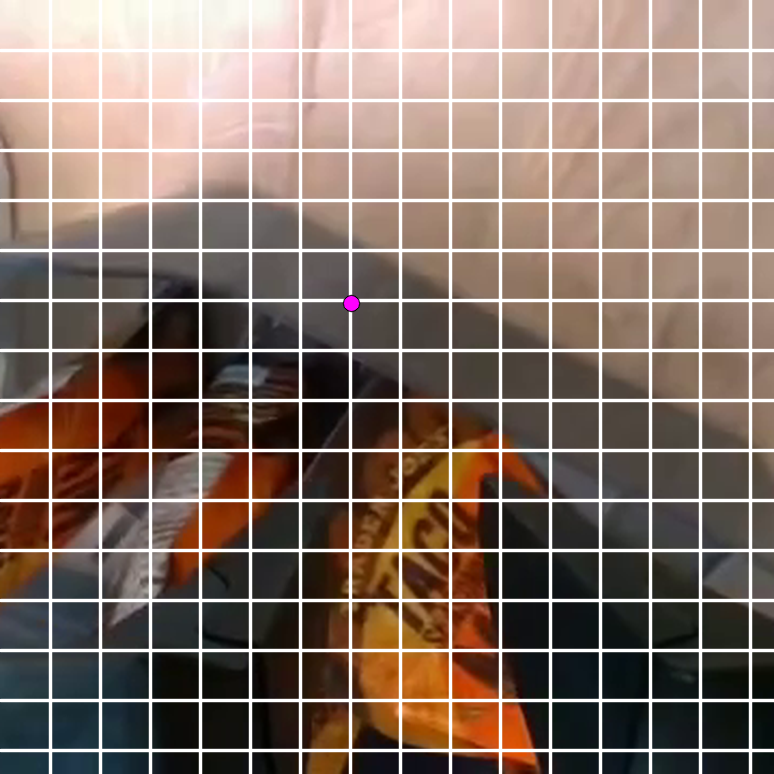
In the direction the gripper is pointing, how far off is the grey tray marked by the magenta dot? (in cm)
4.1
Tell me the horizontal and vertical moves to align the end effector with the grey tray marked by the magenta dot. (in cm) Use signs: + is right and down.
-0.7, -2.5
